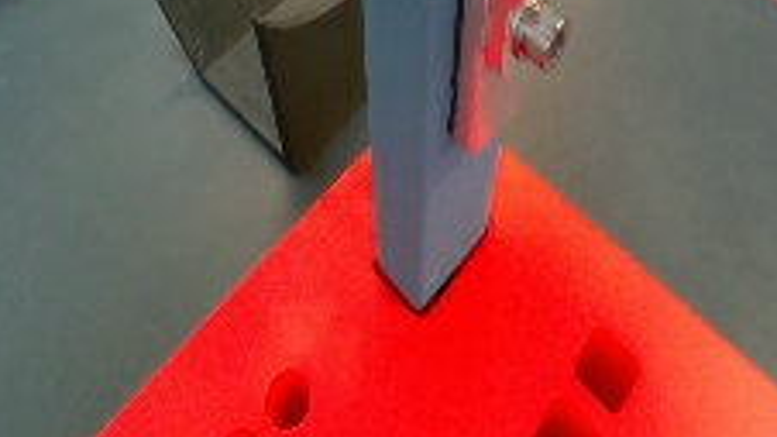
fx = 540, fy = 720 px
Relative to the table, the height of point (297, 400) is 38 mm.
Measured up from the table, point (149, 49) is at 0 mm.
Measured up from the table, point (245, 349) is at 49 mm.
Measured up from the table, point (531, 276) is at 50 mm.
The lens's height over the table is 220 mm.
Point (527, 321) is 50 mm above the table.
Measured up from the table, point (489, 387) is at 50 mm.
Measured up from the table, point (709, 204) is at 0 mm.
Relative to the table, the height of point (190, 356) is 50 mm.
